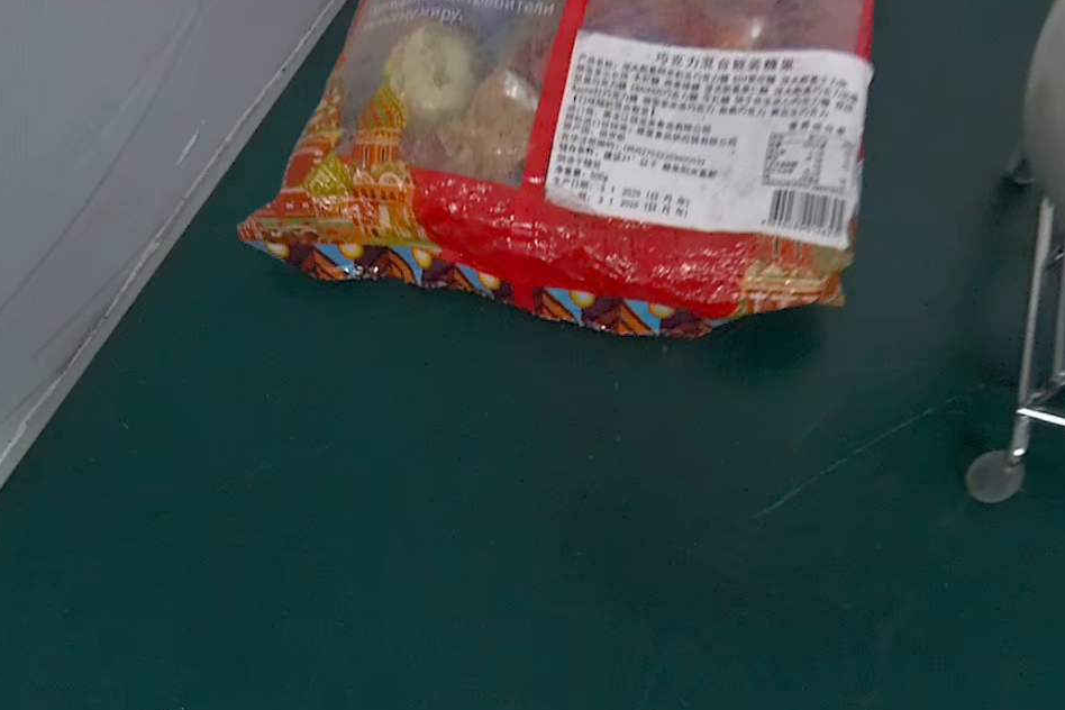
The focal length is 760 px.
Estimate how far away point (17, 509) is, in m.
0.266
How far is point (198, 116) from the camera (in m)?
0.361
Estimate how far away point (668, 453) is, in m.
0.247
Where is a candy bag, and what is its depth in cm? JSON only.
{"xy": [580, 140], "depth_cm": 24.8}
